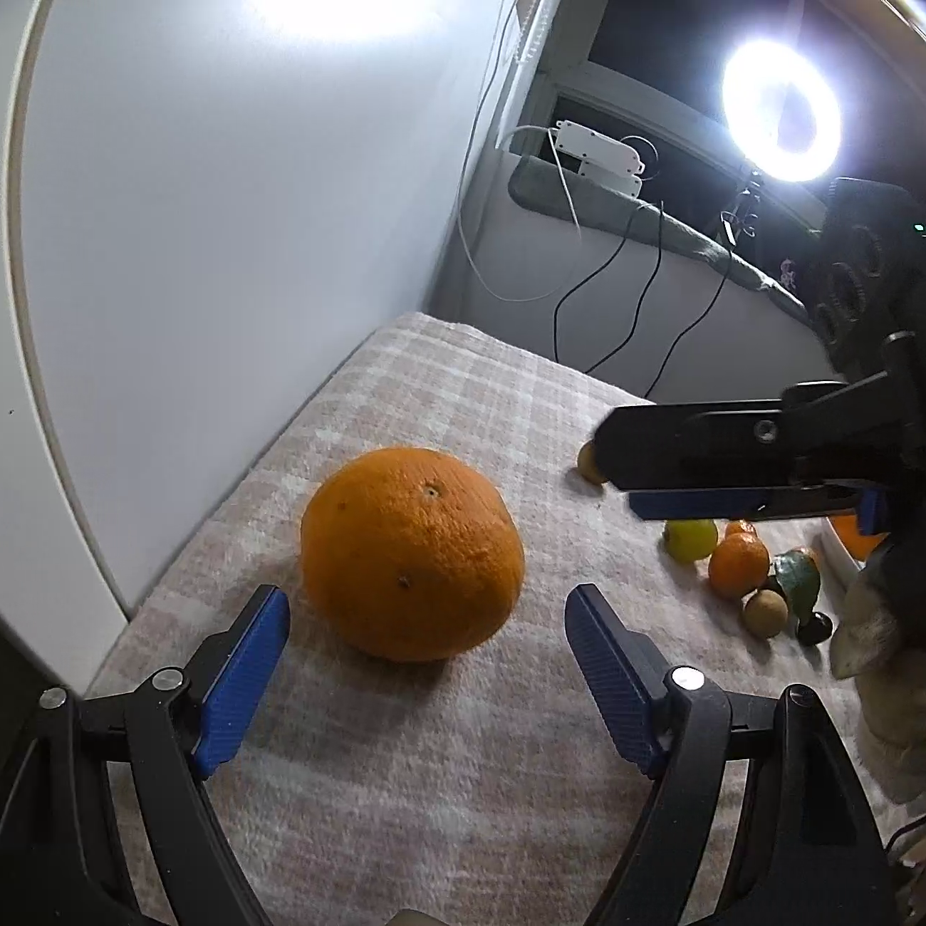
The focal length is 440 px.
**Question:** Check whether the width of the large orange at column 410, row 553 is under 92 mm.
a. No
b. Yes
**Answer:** b

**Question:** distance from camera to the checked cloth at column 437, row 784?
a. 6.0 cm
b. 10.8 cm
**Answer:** b

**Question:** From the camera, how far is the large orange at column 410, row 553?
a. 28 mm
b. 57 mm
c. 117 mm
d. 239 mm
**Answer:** c

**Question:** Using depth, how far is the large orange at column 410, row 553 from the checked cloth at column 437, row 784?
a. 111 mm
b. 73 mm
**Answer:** b

